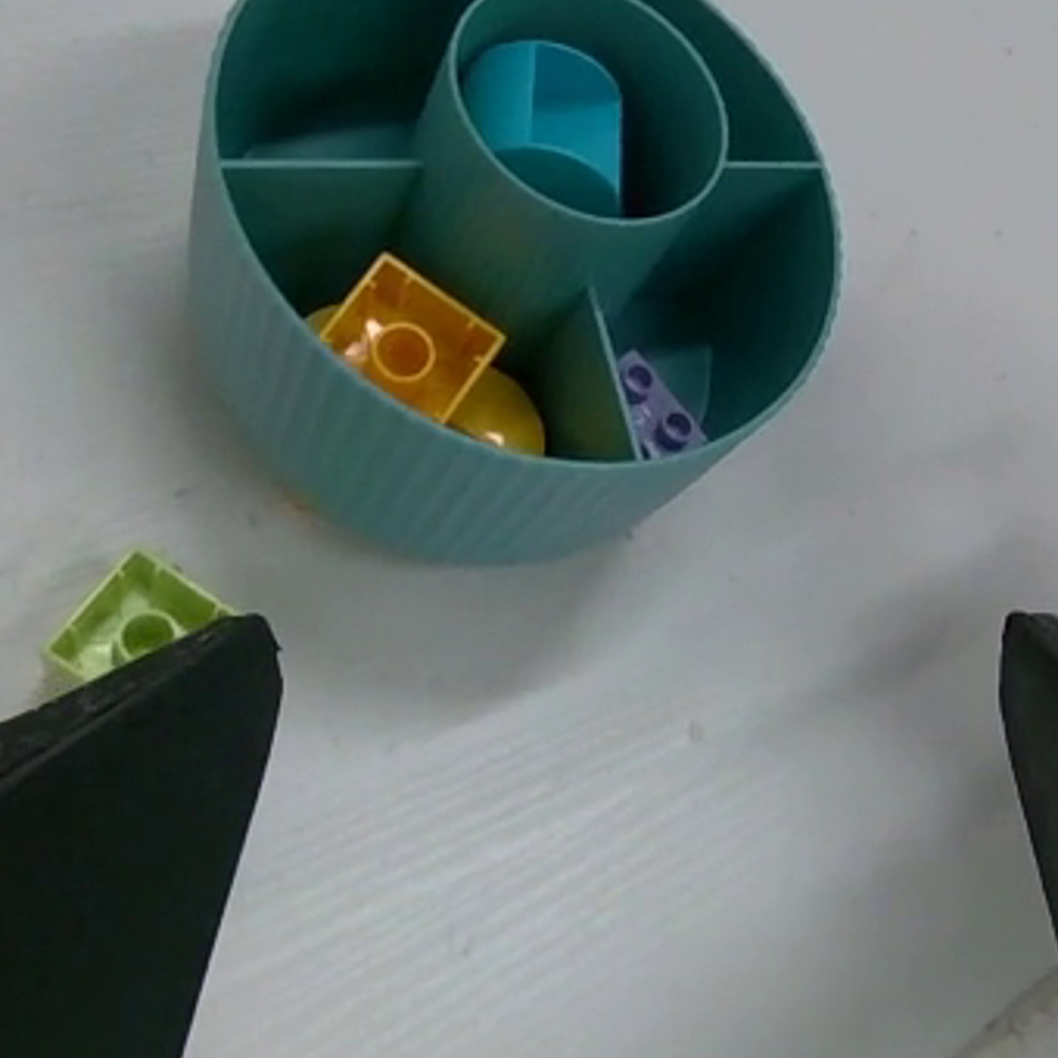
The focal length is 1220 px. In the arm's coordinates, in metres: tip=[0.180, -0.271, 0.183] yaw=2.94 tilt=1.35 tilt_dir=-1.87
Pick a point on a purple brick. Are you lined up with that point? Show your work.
Purple brick: pixel (664, 427)
Spot straight below the gripper: (361, 859)
Gap right in the picture ≈ 0.056 m
Gap up in the picture ≈ 0.103 m
Picture right, in the arm's axes = (cos(yaw), sin(yaw)) = (cos(2.94), sin(2.94)) = (-0.980, 0.200)
Picture up, in the arm's axes = (-sin(yaw), cos(yaw)) = (-0.200, -0.980)
Move = gap right * picture right + gap up * picture up = 0.056 * (-0.980, 0.200) + 0.103 * (-0.200, -0.980) = (-0.075, -0.090) m
Goal = tip + move = (0.180, -0.271) + (-0.075, -0.090) = (0.105, -0.361) m
Distance to move = sqrt((-0.075)^2 + (-0.090)^2) = 0.117 m
Lined up (within 0.02 m)? 0.117 >= 0.02, so no
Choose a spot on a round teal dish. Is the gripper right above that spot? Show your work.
Round teal dish: pixel (318, 178)
Spot straight below the gripper: (361, 859)
Gap right in the picture ≈ -0.040 m
Gap up in the picture ≈ 0.118 m
Picture right, in the arm's axes = (cos(yaw), sin(yaw)) = (cos(2.94), sin(2.94)) = (-0.980, 0.200)
Picture up, in the arm's axes = (-sin(yaw), cos(yaw)) = (-0.200, -0.980)
Move = gap right * picture right + gap up * picture up = -0.040 * (-0.980, 0.200) + 0.118 * (-0.200, -0.980) = (0.016, -0.124) m
Goal = tip + move = (0.180, -0.271) + (0.016, -0.124) = (0.196, -0.395) m
Distance to move = sqrt(0.016^2 + (-0.124)^2) = 0.125 m
Lined up (within 0.02 m)? 0.125 >= 0.02, so no
